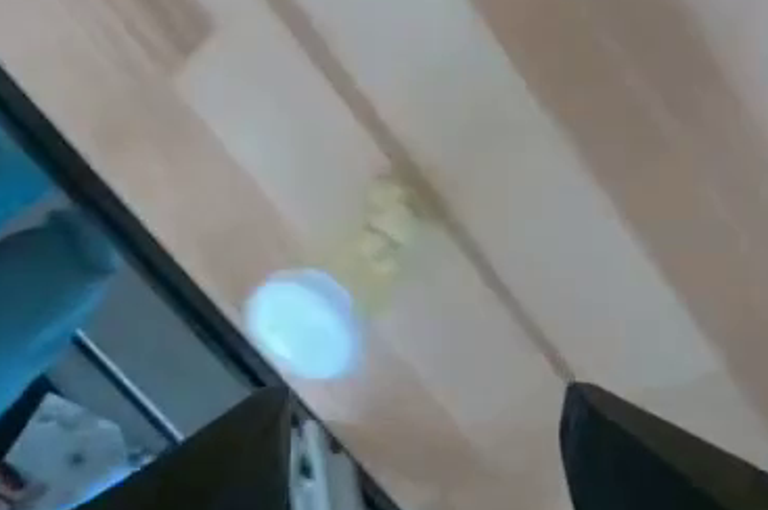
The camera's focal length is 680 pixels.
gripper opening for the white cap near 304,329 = 2.5 cm
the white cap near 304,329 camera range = 14.5 cm
